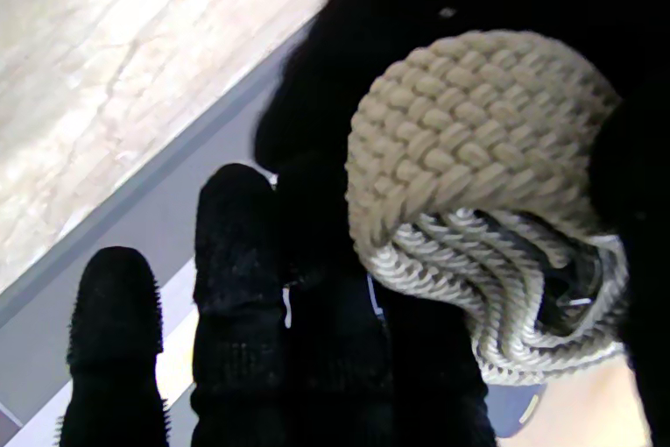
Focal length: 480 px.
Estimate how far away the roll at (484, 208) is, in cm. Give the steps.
True size: about 4.1 cm
Opposite edges: (349, 216), (590, 202)
Apparent size = sqrt((590 - 349)^2 + (216 - 202)^2) = 241 px
Distance = focal length * true size / apparent size = 480 * 4.1 / 241 = 8.2 cm
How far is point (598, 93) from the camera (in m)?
0.081
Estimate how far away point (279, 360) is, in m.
0.105
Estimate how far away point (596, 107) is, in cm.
8.0
